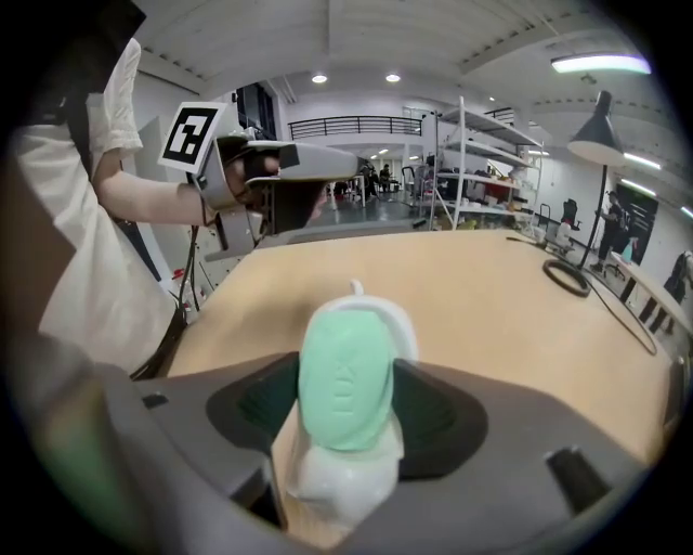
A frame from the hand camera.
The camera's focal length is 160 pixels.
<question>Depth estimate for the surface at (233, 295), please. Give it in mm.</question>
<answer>291 mm</answer>
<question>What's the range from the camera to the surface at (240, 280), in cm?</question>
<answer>33.6 cm</answer>
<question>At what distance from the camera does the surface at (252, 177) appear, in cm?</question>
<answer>12.6 cm</answer>
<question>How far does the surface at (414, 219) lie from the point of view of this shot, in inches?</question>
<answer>102.4 in</answer>
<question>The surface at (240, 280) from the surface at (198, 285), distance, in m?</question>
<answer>1.576 m</answer>
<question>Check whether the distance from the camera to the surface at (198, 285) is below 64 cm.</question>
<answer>no</answer>
